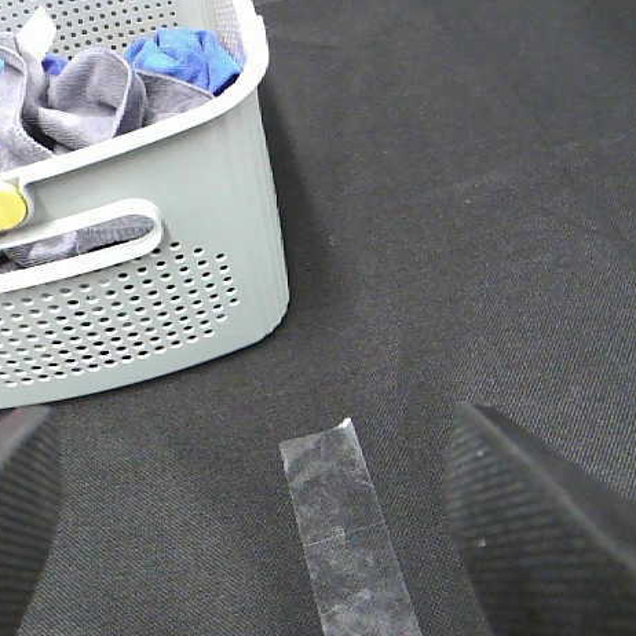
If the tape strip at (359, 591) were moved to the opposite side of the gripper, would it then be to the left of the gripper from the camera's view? yes
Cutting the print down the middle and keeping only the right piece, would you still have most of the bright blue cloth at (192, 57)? no
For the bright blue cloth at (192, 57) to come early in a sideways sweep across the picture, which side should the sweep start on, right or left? left
